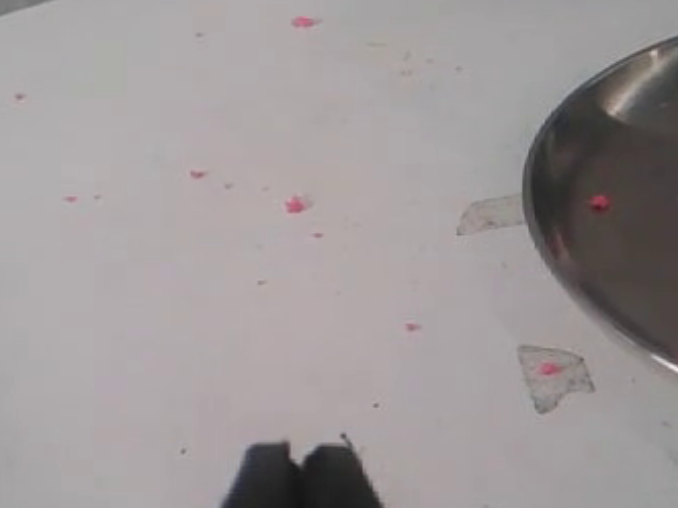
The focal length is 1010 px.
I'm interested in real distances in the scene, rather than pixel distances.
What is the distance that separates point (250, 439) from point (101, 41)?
0.38 m

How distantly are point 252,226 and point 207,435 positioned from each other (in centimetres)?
12.2

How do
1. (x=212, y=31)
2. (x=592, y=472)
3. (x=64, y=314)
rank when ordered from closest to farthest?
(x=592, y=472) < (x=64, y=314) < (x=212, y=31)

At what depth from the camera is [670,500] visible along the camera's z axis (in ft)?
0.96

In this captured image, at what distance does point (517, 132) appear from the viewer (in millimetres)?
468

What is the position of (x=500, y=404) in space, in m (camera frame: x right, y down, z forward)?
(0.053, 0.049, 0.333)

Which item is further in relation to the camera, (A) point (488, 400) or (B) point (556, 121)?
(B) point (556, 121)

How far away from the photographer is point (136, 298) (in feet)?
1.34

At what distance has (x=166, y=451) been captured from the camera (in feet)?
1.11

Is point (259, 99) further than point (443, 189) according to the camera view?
Yes

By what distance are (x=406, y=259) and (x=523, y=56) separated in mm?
177

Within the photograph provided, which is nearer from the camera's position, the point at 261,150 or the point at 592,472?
the point at 592,472

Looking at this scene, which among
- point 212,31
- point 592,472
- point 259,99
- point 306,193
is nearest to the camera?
point 592,472

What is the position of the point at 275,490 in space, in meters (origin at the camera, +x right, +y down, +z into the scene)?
(-0.006, 0.024, 0.102)

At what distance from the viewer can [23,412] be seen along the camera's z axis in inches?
14.29

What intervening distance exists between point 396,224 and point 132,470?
15.4 cm

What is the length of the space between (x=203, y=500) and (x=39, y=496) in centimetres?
5.7

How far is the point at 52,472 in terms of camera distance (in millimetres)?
337

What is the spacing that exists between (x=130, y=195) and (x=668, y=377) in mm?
260

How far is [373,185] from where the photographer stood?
1.475 ft

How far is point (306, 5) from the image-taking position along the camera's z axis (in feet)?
2.08

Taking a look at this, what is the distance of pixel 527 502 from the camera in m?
0.30

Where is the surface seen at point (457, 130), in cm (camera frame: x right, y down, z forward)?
(5.6, -5.8, 47.7)
